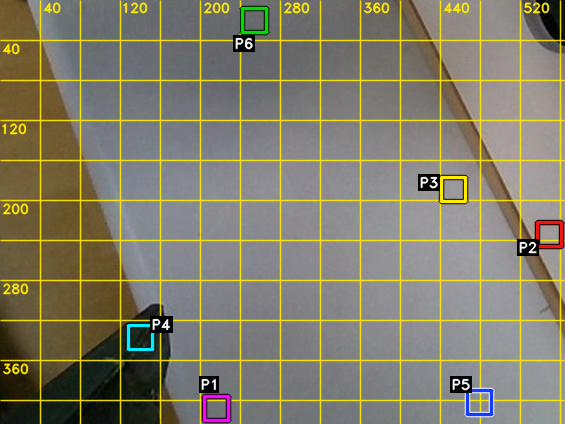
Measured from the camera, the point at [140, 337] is 9 centimeters away.
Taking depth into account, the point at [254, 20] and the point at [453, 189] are 15 centimeters apart.
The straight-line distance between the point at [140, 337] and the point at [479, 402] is 27 centimeters.
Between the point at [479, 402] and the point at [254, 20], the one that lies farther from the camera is the point at [254, 20].
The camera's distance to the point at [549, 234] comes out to 32 centimeters.
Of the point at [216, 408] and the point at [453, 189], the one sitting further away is the point at [453, 189].
